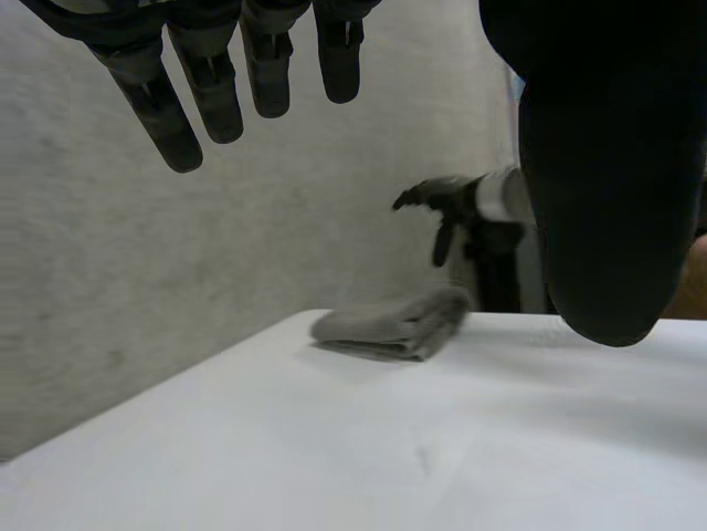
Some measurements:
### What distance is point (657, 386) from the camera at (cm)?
46.4

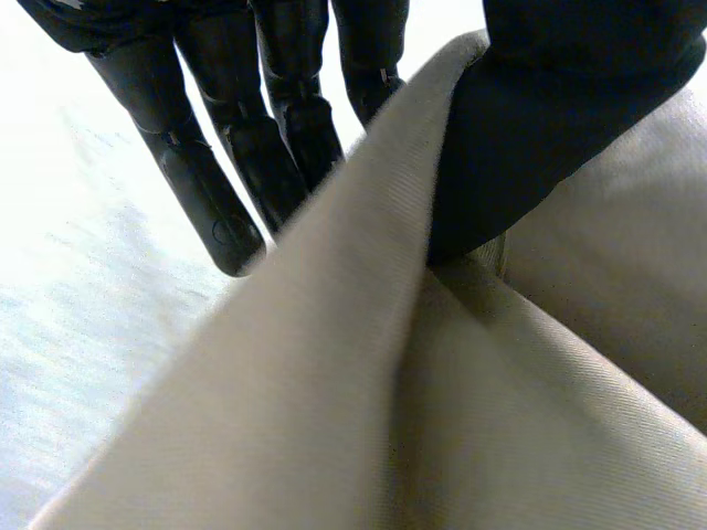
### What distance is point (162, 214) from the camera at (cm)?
62.4

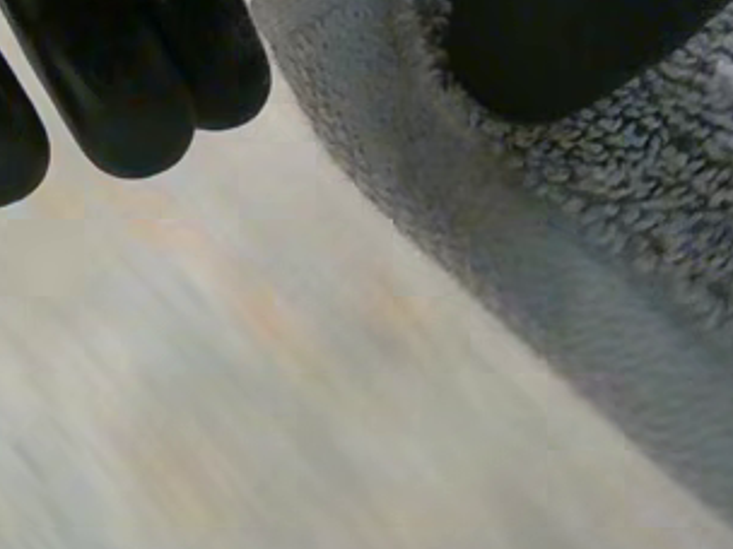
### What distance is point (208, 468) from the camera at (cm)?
48.7

